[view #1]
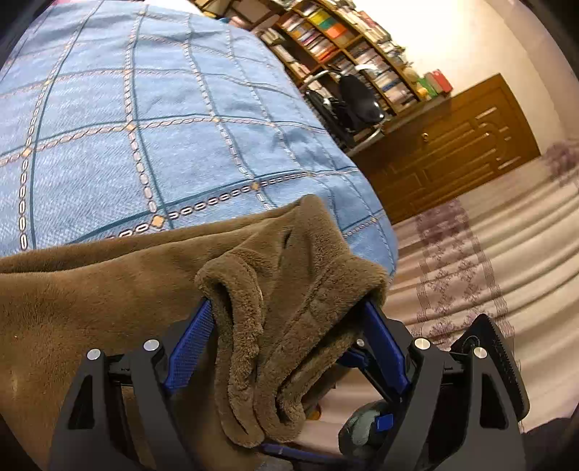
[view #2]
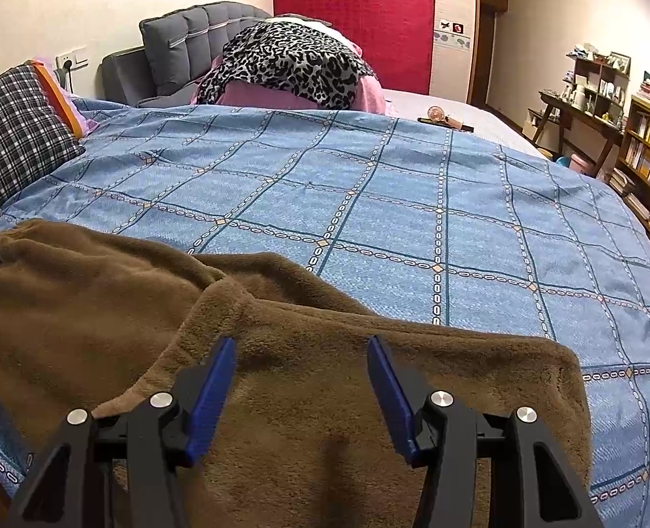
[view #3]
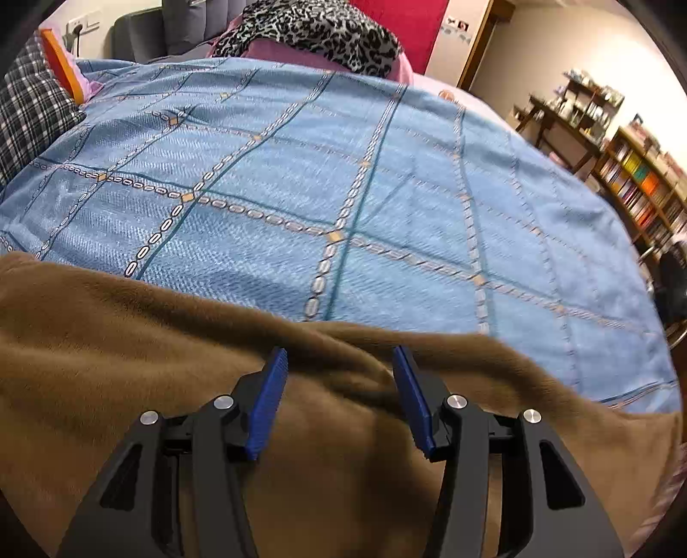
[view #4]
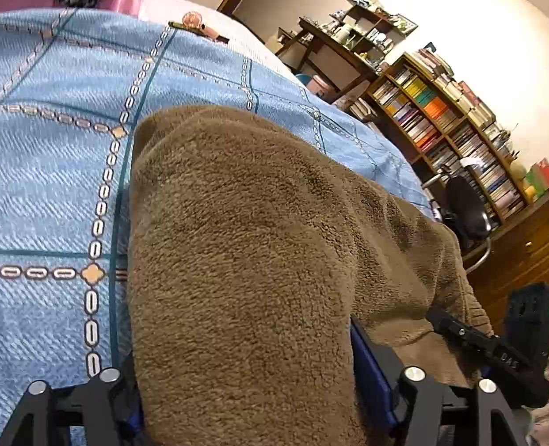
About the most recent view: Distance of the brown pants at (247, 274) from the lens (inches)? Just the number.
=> 3.2
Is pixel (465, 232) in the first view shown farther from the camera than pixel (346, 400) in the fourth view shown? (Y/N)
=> Y
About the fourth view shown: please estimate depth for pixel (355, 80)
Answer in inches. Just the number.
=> 83.5
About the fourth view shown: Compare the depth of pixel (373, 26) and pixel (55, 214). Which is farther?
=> pixel (373, 26)
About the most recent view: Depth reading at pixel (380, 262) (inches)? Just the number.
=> 5.8
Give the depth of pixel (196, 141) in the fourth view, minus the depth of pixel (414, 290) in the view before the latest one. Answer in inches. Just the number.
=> -3.3
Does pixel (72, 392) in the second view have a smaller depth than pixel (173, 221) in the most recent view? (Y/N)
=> N
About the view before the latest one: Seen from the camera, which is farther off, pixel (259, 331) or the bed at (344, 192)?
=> bed at (344, 192)
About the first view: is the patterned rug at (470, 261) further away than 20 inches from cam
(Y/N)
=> Y
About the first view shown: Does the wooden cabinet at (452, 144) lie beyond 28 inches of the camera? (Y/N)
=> Y
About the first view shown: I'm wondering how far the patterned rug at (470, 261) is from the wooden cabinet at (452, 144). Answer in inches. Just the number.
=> 43.7
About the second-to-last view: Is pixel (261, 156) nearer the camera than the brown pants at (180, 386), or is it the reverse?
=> brown pants at (180, 386)
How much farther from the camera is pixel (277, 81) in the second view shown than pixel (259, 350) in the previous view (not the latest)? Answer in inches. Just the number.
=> 32.2
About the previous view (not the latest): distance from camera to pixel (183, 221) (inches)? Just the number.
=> 7.2
